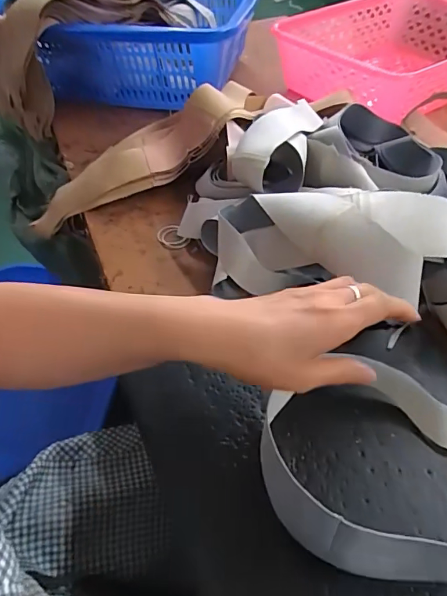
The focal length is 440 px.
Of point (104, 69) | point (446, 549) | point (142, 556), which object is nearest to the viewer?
point (446, 549)

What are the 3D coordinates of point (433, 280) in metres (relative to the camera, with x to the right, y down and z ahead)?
(0.232, -0.021, 0.488)

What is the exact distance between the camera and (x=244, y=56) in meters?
0.997

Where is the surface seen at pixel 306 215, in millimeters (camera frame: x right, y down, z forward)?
(84, -85, 445)

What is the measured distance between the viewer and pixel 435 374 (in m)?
0.434

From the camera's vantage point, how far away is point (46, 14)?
69.5cm

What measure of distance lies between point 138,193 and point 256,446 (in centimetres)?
41.0

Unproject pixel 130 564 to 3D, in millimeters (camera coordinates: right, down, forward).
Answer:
(-94, 269, 461)

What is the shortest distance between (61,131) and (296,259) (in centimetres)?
55.3

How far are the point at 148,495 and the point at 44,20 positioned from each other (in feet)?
2.356

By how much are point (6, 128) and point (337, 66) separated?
735 millimetres

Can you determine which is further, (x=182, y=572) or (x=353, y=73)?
(x=353, y=73)

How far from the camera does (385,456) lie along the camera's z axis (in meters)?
0.387

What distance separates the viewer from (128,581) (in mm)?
450

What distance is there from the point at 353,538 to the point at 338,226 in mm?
258

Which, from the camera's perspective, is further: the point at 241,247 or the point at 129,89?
the point at 129,89

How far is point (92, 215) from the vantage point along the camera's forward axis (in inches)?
25.15

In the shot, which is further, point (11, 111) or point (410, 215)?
point (11, 111)

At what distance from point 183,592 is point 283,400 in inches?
8.57

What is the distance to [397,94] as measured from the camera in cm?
73.2

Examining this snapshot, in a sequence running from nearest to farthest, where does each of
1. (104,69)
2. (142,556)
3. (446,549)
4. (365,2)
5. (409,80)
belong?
(446,549) → (142,556) → (409,80) → (104,69) → (365,2)

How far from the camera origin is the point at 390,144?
0.662 meters

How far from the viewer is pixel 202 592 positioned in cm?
44.9
